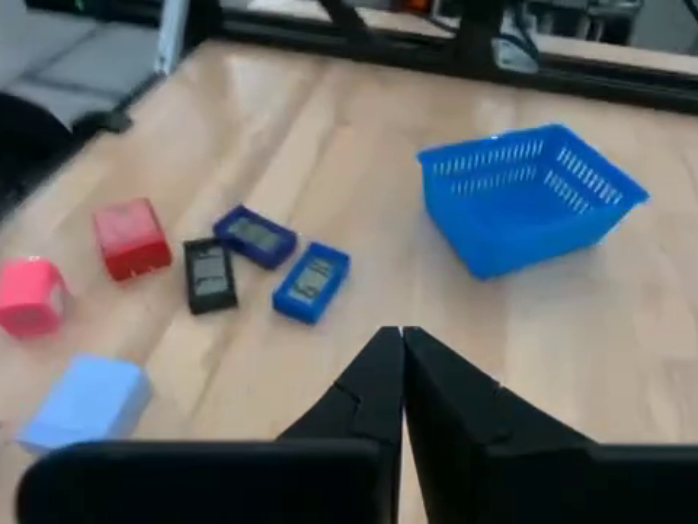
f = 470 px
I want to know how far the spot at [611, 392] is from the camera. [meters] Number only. 0.307
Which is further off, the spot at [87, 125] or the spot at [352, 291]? spot at [87, 125]
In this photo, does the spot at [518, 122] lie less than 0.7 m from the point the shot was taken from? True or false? True.
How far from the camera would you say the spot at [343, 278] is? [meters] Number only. 0.363
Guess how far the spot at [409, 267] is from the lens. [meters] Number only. 0.375
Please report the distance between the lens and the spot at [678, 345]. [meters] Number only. 0.334
